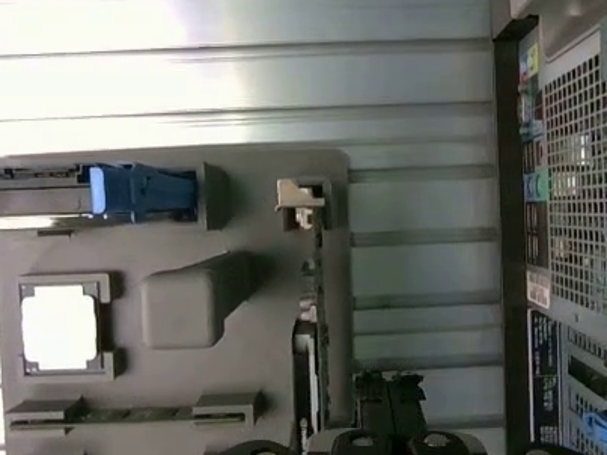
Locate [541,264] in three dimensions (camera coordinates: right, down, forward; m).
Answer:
(0.133, 0.021, 0.321)

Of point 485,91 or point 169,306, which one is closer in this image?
point 169,306

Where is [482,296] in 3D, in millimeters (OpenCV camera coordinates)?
(112, 43, 364)

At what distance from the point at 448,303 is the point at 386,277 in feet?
0.138

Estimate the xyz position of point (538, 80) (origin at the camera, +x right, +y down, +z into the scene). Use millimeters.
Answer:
(127, -80, 311)

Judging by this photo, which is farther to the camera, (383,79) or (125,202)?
(383,79)

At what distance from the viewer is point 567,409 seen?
1.125 ft

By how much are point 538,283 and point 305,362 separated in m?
0.141

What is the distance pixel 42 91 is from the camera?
1.254ft

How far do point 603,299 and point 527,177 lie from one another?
4.40 inches

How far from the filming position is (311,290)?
0.964ft

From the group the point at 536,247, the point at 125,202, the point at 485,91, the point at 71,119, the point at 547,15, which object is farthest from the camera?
the point at 71,119

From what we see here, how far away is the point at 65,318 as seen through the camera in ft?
1.188

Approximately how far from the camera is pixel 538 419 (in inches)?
13.74

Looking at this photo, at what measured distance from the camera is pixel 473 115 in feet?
1.180

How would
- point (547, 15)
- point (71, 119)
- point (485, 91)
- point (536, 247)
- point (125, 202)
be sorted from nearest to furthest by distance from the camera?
point (125, 202) → point (547, 15) → point (536, 247) → point (485, 91) → point (71, 119)

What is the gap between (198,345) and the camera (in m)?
0.231

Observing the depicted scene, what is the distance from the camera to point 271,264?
36.9 cm

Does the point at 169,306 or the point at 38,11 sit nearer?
the point at 169,306

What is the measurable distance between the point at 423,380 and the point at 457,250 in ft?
0.277

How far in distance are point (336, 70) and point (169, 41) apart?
0.345ft

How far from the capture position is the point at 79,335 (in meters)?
0.362

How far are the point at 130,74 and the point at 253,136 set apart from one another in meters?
0.086
